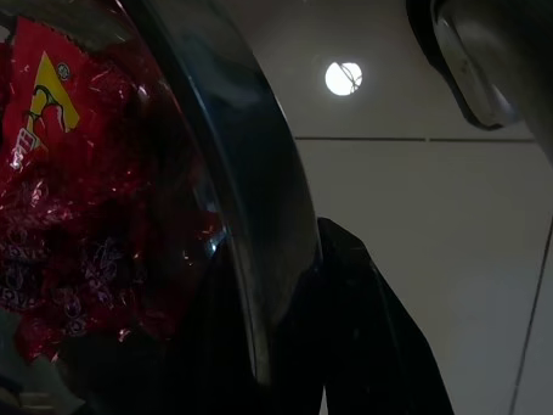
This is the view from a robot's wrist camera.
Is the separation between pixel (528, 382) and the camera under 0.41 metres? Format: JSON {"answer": false}
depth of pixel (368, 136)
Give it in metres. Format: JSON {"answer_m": 0.635}
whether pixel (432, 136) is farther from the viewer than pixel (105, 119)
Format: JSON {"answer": true}
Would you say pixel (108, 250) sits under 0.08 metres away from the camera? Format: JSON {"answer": false}
